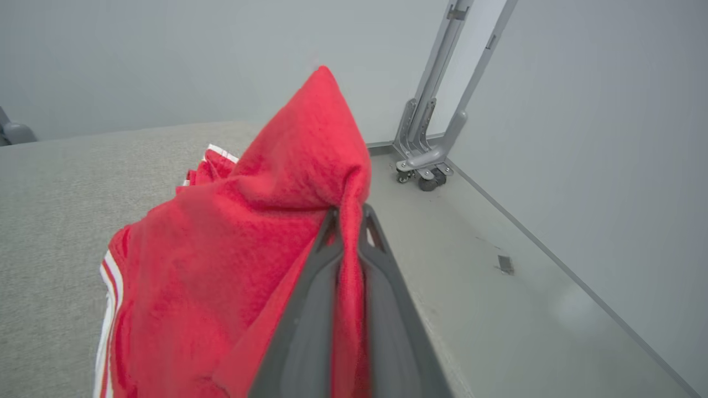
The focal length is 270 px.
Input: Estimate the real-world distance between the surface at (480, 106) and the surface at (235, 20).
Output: 27.1 in
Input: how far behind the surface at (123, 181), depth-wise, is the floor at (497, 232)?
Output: 21.0 in
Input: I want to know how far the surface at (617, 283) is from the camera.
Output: 23.6 in
